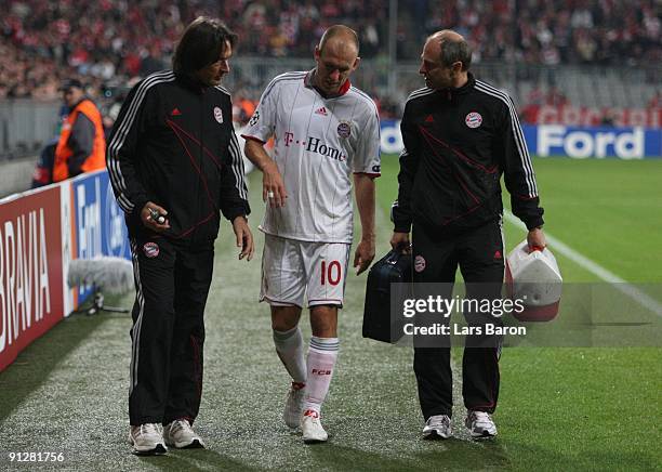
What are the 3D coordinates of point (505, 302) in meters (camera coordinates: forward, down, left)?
(11.15, 0.31, -0.82)

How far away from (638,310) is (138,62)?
48275 mm

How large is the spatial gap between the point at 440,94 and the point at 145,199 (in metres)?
1.58

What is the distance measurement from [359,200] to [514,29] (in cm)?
6774

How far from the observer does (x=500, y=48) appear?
2985 inches

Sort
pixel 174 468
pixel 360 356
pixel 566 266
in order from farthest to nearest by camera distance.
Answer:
pixel 566 266 → pixel 360 356 → pixel 174 468

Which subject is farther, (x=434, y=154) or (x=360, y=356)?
(x=360, y=356)

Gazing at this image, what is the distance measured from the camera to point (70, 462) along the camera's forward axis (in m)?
10.1

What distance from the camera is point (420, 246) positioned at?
11.0 metres

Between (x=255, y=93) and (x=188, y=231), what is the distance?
55.2 meters

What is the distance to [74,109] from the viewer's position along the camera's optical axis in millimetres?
22172

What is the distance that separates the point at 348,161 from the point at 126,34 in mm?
61641

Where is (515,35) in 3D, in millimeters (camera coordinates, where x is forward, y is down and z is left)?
(78187, -6624, -6089)

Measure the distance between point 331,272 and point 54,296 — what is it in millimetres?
6341

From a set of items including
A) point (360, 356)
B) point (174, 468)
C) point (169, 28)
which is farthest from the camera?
point (169, 28)

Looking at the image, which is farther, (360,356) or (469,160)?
(360,356)

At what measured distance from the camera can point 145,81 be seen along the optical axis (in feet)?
33.8

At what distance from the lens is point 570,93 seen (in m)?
69.7

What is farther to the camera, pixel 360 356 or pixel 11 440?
pixel 360 356

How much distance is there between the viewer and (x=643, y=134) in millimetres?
63625

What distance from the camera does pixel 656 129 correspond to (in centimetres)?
6362

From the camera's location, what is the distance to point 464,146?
10773mm

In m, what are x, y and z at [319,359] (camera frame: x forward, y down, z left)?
(11.05, 0.58, 0.05)
